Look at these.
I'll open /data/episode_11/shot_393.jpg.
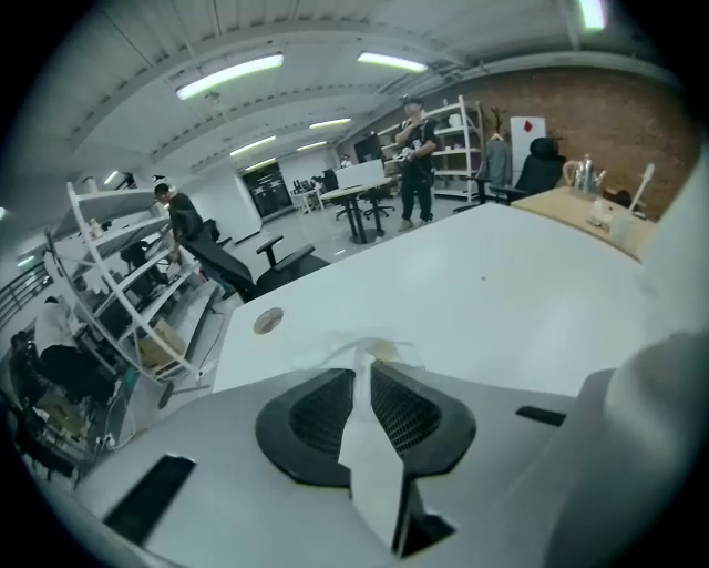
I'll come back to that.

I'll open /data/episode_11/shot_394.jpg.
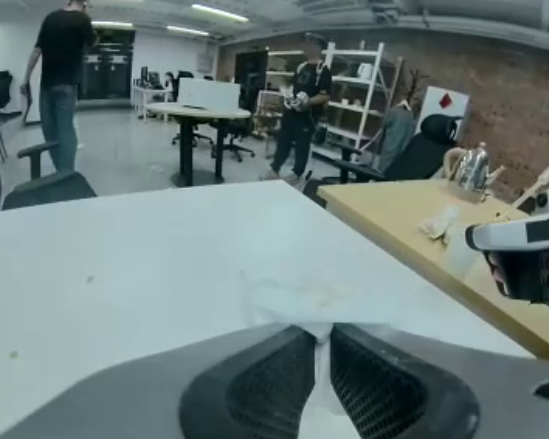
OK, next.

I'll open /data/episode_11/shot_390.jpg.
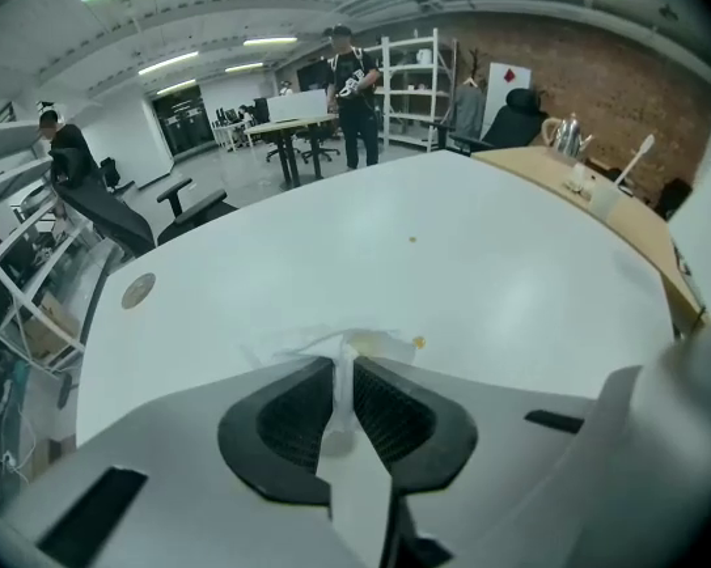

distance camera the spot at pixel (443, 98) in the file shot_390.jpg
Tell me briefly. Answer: Around 236.3 cm.
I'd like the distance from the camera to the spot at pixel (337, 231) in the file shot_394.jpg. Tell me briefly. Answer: Close to 40.0 cm.
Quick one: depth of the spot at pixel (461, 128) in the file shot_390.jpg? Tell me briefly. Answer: Roughly 225.9 cm from the viewpoint.
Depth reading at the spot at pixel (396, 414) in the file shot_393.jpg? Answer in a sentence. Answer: It's about 7.6 cm away.
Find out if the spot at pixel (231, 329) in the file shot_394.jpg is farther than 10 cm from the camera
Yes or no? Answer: yes
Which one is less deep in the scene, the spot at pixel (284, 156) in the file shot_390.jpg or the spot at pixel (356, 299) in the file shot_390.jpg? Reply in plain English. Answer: Going with the spot at pixel (356, 299) in the file shot_390.jpg.
